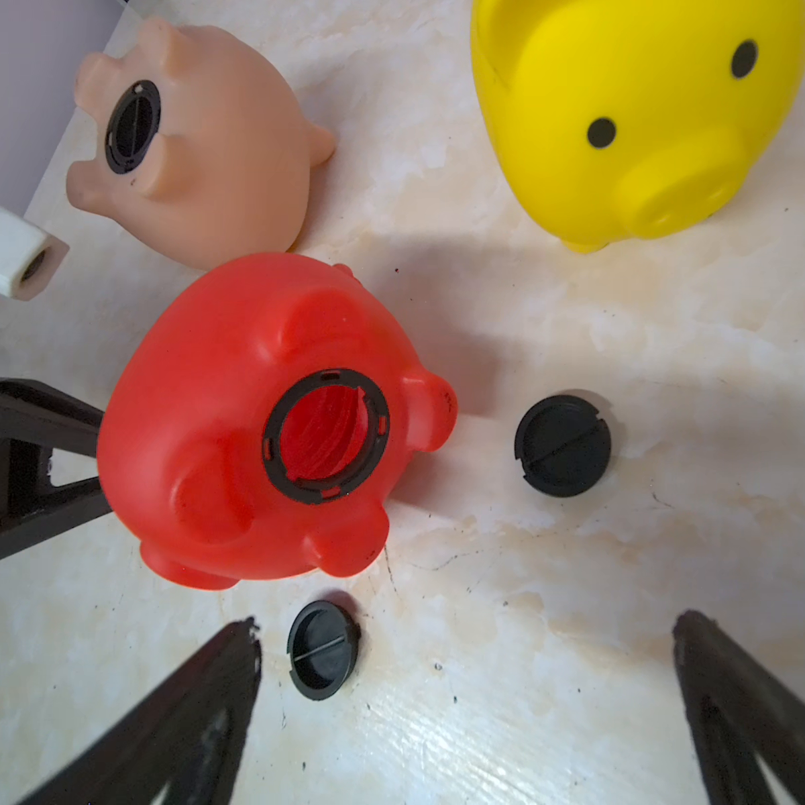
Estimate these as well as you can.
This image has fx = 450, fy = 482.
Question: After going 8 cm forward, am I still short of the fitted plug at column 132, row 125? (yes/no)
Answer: yes

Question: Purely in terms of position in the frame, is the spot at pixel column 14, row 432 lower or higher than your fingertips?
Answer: The spot at pixel column 14, row 432 is higher in the frame.

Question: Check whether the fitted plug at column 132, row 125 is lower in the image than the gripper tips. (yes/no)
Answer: No.

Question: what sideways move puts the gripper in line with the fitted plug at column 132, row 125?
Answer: Approximately 16.5 cm to the left.

